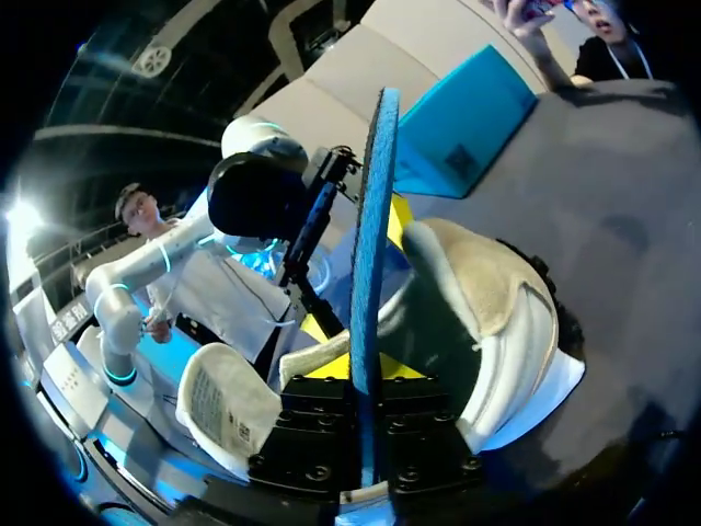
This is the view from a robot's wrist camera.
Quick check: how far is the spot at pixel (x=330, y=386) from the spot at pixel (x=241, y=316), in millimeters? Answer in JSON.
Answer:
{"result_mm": 919}
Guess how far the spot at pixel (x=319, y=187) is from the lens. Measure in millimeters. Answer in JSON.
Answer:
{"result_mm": 183}
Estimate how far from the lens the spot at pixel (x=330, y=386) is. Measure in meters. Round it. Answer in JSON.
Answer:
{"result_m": 0.08}
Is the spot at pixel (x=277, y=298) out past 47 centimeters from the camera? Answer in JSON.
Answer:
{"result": true}
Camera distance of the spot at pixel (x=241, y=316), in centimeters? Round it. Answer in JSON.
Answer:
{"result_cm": 84}
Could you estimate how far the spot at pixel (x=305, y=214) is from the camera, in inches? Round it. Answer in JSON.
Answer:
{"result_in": 8}
